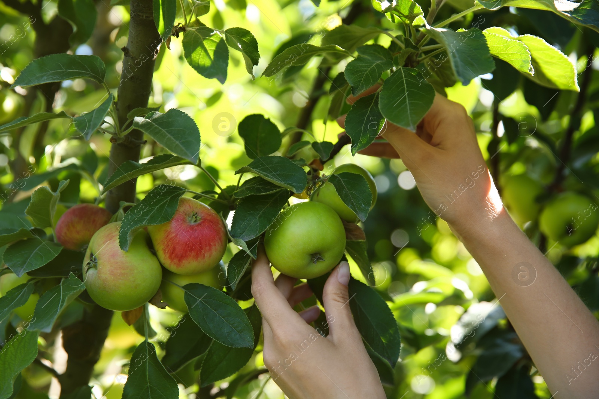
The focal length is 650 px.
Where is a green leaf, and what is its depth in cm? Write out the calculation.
Location: (60, 69)
Opposite edges: (18, 75), (105, 66)
Apparent span = sqrt((105 - 18)^2 + (75 - 66)^2) = 87 px
Real span: about 7.1 cm
Depth = focal length * real span / apparent span = 650 * 7.1 / 87 = 53.0 cm
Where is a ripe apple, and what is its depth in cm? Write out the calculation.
Location: (120, 270)
Opposite edges: (97, 230), (140, 306)
Apparent span = sqrt((140 - 97)^2 + (306 - 230)^2) = 87 px
Real span: about 7.1 cm
Depth = focal length * real span / apparent span = 650 * 7.1 / 87 = 53.0 cm
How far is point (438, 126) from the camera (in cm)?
63.2
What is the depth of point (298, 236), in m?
0.554
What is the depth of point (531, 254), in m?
0.639
